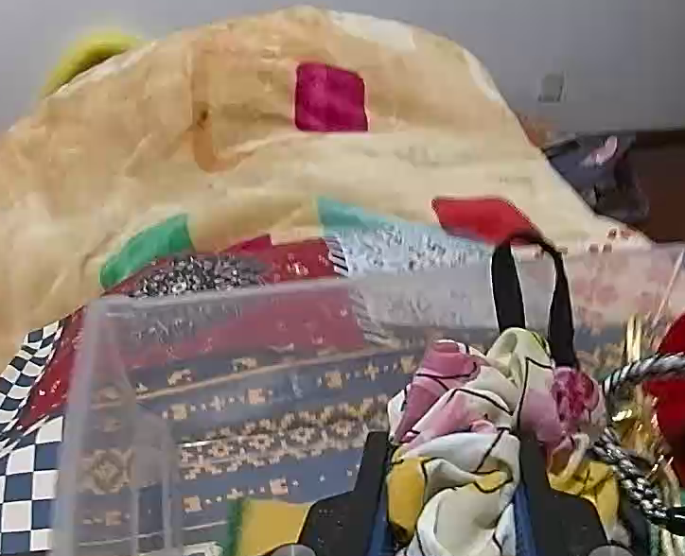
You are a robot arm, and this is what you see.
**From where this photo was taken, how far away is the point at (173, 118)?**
23.3 inches

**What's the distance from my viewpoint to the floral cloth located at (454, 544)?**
3.7 inches

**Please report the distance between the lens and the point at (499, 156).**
25.6 inches

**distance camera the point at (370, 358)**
10.4 inches

